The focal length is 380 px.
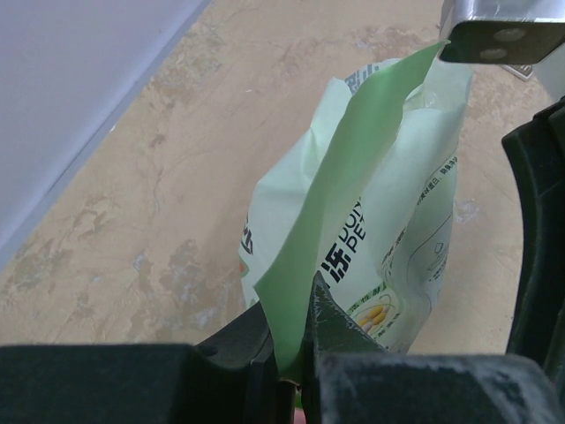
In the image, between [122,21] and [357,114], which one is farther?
[122,21]

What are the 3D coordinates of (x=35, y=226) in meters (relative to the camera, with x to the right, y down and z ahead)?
(-0.289, 0.017, 0.476)

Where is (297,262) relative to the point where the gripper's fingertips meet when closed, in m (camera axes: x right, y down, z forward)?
(-0.004, -0.014, -0.053)

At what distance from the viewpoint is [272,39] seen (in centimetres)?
55.6

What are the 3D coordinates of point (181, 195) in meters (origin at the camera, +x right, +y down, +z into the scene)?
(-0.118, -0.019, 0.465)

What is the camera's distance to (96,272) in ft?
1.44

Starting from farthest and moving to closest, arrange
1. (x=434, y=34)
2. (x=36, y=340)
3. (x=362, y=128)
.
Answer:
(x=434, y=34)
(x=36, y=340)
(x=362, y=128)

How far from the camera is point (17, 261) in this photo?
45.8cm

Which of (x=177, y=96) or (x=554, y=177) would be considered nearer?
(x=554, y=177)

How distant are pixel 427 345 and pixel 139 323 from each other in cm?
29.4

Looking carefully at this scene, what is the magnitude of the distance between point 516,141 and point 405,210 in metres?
0.07

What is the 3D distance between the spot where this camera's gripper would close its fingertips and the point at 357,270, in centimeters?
3.5

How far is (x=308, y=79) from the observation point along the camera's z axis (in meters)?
0.52

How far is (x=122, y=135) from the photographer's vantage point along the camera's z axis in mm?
516

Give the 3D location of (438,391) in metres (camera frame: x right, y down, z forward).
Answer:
(0.013, 0.015, 0.030)

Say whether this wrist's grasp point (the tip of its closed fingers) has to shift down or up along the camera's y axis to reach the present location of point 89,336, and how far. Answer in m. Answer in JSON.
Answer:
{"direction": "down", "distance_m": 0.102}

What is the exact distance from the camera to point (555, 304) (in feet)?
0.40

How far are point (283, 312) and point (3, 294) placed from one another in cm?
47.0

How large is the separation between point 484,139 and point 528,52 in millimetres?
352

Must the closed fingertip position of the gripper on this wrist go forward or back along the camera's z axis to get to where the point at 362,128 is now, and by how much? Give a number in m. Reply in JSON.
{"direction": "back", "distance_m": 0.032}

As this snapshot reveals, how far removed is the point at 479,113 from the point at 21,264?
0.57 m

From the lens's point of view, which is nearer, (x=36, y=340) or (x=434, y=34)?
(x=36, y=340)

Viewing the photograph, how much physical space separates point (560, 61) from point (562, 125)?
1.33 inches

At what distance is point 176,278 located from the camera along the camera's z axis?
42.2 centimetres

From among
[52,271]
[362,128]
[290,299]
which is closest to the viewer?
[290,299]

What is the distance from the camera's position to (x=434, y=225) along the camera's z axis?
244 millimetres

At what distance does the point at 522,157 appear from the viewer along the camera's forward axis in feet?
0.45
